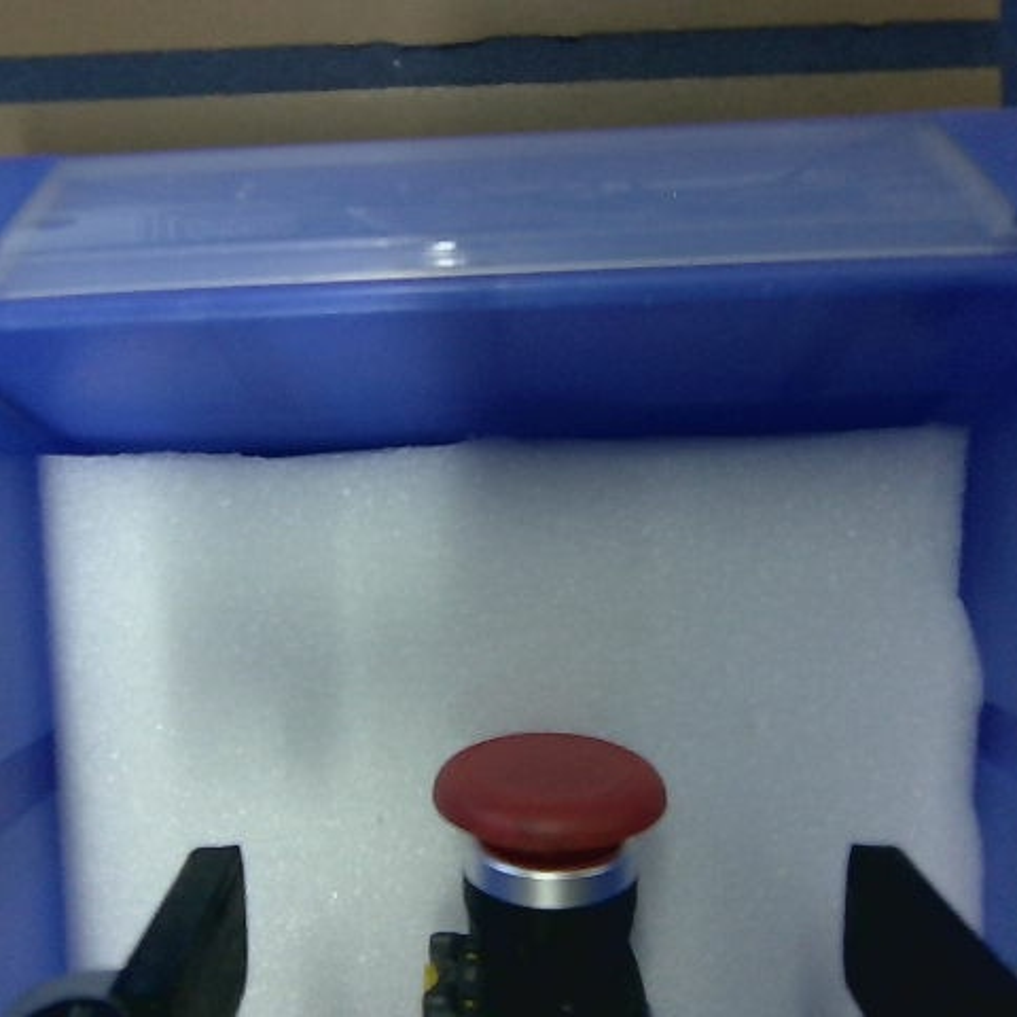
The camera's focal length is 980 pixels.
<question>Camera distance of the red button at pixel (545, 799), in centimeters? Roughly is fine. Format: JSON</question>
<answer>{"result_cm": 15}</answer>
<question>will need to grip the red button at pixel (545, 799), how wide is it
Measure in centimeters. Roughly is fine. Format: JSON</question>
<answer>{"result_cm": 4}</answer>
